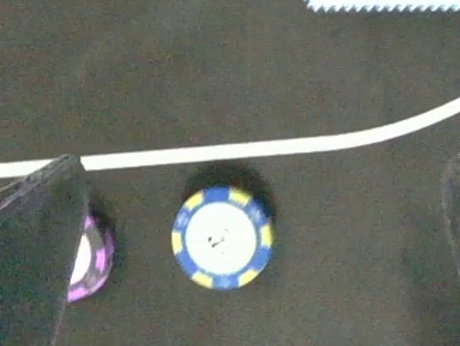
The yellow-and-blue chip at x=223, y=223: how wide, in centimetres?
Answer: 4.0
Guess how far the yellow-and-blue chip at x=223, y=223 is from the lens. Measure in centimetres.
Answer: 23.9
